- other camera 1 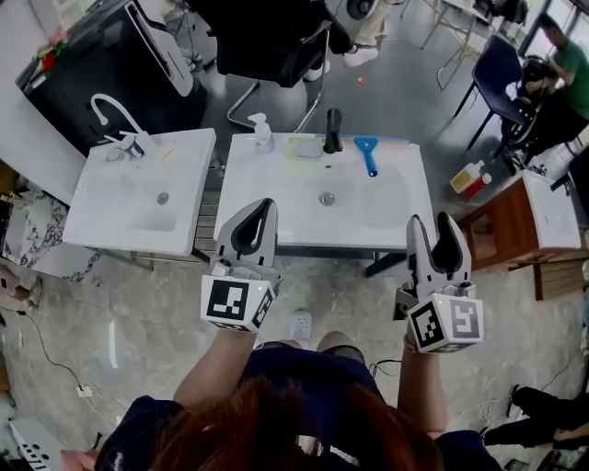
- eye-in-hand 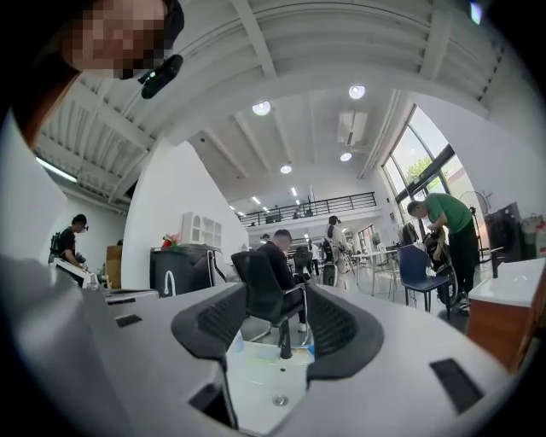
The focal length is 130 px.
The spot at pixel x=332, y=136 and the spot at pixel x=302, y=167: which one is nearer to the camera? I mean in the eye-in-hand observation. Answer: the spot at pixel x=332, y=136
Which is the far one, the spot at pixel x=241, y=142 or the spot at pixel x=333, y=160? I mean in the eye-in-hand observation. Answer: the spot at pixel x=333, y=160
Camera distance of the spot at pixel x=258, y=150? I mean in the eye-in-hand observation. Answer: around 6.26 m
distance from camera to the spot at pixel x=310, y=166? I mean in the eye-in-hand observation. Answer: around 7.17 m
